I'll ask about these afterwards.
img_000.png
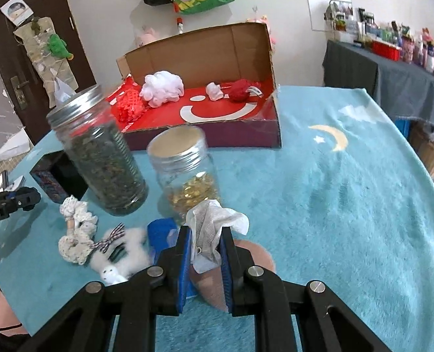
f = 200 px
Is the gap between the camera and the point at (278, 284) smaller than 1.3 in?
no
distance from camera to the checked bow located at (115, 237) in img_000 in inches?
~6.3 in
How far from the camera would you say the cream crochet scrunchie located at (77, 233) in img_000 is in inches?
~6.1 in
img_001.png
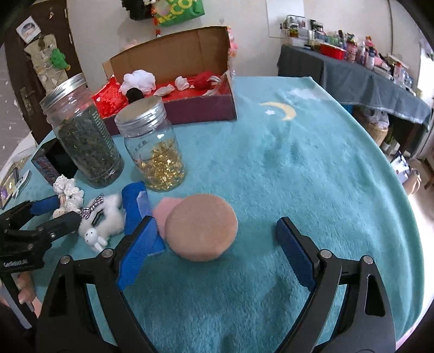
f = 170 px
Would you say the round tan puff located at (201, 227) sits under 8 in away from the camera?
yes
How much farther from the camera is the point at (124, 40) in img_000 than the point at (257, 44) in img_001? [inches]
8.6 in
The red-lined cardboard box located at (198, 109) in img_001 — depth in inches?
~8.1 in
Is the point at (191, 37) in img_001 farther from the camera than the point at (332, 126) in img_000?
yes
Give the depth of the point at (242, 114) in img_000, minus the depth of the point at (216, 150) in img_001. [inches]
4.8 in
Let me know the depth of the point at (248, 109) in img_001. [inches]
~9.6 in
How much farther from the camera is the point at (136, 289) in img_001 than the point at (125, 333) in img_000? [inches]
1.9 in
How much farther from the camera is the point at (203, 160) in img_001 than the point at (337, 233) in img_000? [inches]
1.5 in
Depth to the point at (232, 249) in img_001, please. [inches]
~4.3 in
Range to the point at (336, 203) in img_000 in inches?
~6.3 in
